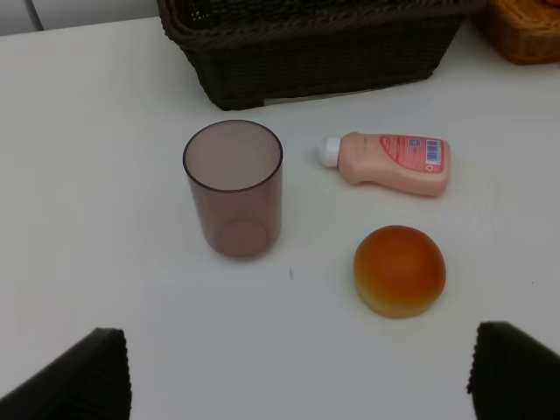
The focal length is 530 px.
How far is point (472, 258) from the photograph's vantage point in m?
0.43

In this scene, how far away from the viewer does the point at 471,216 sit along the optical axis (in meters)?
0.46

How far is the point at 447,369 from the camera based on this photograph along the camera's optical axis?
0.38 m

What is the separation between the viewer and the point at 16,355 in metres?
0.38

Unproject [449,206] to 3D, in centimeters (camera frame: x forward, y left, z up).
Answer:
(46.2, -14.3, 0.7)

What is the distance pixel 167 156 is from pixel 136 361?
0.20m

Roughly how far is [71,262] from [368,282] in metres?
0.23

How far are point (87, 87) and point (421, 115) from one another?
1.114 ft

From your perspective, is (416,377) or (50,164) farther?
(50,164)

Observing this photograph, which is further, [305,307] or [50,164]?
[50,164]

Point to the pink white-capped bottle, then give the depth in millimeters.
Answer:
(389, 161), 451 millimeters

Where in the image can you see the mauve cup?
(234,187)

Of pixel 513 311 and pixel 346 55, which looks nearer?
pixel 513 311

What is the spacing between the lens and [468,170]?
48.7cm

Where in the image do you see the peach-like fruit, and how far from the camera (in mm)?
[400,270], 375 mm

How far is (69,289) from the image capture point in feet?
1.35

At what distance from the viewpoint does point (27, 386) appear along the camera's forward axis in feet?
0.28

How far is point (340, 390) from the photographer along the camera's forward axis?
1.205 feet

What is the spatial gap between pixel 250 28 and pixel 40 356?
0.30 metres

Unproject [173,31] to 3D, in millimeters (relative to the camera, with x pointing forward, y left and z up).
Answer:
(446, 93, 152)
